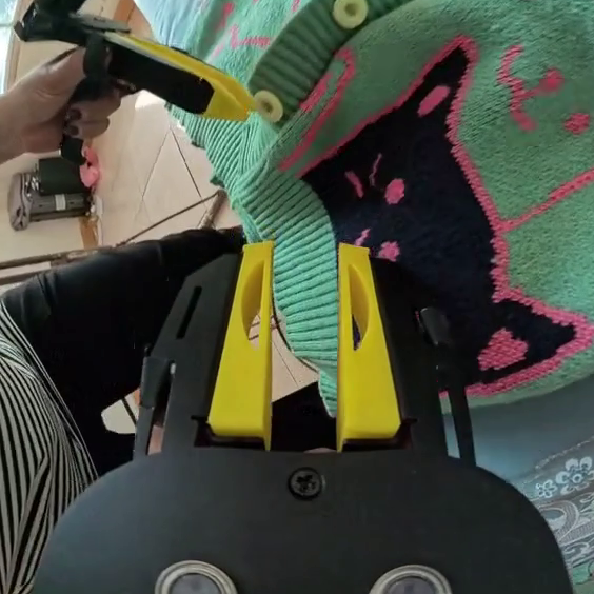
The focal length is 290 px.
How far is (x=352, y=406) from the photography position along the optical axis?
0.223 feet

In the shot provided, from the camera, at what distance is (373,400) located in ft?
0.23

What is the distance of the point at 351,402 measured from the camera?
0.225 feet

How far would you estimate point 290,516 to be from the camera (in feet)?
0.15

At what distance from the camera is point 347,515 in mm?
45

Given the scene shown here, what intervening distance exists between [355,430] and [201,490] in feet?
0.12

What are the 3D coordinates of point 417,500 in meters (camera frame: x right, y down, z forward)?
(0.022, 0.039, 0.046)

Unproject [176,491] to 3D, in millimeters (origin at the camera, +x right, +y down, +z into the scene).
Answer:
(-23, 37, 47)

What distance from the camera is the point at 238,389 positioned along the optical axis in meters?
0.07

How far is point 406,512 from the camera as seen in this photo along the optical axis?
4.4 cm

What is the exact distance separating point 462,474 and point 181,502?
5.4cm

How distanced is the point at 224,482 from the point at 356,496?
0.02 m

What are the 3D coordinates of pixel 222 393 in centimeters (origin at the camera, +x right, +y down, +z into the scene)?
(-1.8, 2.4, 7.0)

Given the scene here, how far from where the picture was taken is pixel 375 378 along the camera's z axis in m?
0.07

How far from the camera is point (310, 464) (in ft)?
0.17

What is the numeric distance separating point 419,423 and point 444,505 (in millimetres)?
21
